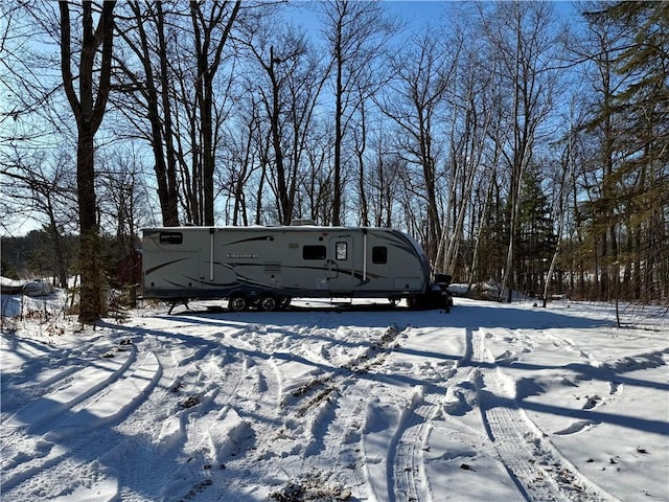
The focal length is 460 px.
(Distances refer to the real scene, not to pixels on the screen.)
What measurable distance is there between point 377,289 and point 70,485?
1147cm

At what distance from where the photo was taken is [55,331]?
9086 millimetres

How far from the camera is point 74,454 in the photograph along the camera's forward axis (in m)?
3.53

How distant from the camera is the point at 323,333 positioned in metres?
9.47

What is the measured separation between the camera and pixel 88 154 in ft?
35.3

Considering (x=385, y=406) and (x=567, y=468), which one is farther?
(x=385, y=406)

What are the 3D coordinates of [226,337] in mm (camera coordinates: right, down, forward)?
(-2099, 1673, 8922)

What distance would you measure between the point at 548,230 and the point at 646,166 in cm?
3276

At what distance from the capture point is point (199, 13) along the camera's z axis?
16641 millimetres

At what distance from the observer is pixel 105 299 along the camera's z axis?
10.2m

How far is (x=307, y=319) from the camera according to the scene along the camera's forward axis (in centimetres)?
1168

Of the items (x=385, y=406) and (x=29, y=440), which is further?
(x=385, y=406)

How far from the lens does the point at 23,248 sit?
46.3 ft

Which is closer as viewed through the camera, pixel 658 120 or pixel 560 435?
pixel 560 435

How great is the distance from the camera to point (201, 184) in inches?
936

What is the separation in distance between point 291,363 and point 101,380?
2.48 metres

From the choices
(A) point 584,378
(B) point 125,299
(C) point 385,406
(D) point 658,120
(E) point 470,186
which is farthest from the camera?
(E) point 470,186

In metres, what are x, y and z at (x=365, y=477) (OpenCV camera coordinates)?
(0.22, 1.59, 3.24)

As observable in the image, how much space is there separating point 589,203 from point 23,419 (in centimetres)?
842

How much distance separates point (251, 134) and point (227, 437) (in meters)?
31.2

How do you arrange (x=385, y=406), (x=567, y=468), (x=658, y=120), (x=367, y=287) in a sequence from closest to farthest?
(x=567, y=468) < (x=385, y=406) < (x=658, y=120) < (x=367, y=287)

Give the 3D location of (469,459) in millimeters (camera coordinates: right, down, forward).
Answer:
(1038, 1599, 3525)

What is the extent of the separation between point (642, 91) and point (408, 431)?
743 cm
